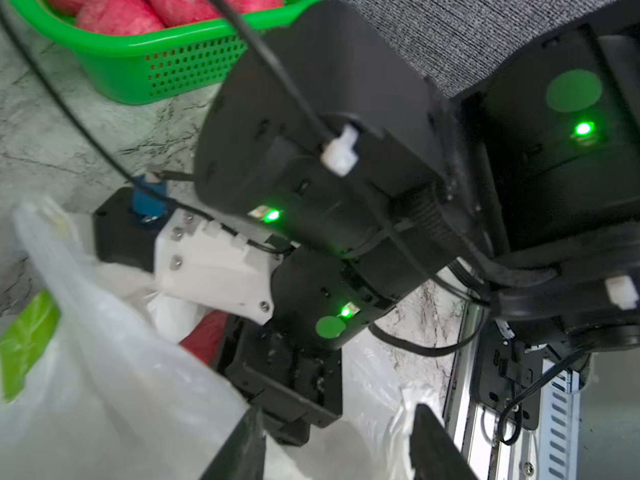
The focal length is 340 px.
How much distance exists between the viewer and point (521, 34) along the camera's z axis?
16.70 inches

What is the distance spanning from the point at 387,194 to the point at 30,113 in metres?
0.34

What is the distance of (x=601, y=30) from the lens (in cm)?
9.8

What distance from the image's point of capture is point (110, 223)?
0.17 meters

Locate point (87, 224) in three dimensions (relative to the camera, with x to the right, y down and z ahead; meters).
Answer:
(-0.109, -0.007, 0.164)

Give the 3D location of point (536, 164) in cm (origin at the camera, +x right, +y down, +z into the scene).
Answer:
(6.7, -2.2, 10.2)

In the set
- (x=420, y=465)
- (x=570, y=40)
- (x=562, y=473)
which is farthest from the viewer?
(x=562, y=473)

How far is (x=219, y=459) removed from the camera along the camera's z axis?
74mm

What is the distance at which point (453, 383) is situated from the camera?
0.32 metres

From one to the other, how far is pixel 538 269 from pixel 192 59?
31.7 cm

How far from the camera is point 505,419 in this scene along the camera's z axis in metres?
0.31

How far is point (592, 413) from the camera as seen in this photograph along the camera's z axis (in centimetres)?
34.3

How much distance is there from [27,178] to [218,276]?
8.78 inches

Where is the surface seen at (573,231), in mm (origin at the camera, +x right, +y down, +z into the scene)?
(75, -3, 98)

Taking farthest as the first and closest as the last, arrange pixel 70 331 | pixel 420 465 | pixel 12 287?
pixel 12 287, pixel 70 331, pixel 420 465

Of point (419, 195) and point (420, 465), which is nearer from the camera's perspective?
point (420, 465)

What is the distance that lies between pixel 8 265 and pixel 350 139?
0.29 m

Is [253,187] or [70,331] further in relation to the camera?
[70,331]

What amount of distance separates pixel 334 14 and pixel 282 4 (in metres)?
0.33

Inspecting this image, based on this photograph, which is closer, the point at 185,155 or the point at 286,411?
the point at 286,411

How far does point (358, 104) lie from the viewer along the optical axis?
3.27 inches

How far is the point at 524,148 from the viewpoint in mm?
106

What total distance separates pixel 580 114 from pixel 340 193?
7.4 cm
